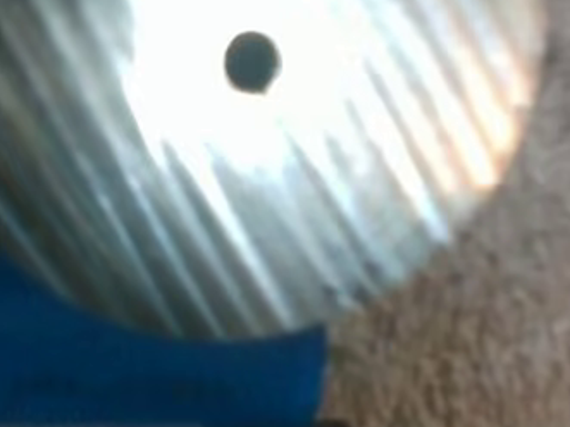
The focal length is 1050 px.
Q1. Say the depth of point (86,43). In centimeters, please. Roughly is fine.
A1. 8cm

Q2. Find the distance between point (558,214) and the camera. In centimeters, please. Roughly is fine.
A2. 13cm

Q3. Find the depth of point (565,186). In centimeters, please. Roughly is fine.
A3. 13cm

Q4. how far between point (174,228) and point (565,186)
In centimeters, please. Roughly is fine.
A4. 6cm

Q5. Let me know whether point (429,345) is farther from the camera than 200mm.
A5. no

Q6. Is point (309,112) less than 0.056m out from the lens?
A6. no

